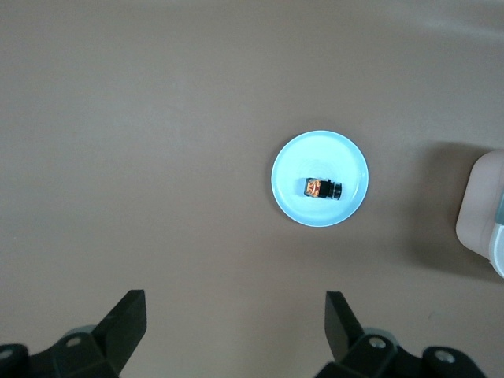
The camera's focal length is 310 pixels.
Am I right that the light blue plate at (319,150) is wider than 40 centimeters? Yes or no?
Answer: No
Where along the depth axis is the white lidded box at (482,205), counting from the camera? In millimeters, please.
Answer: 521 millimeters
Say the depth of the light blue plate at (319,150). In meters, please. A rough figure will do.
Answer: 0.59 meters
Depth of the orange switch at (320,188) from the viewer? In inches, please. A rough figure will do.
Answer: 23 inches
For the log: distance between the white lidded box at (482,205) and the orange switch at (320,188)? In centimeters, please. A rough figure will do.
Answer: 28 centimeters
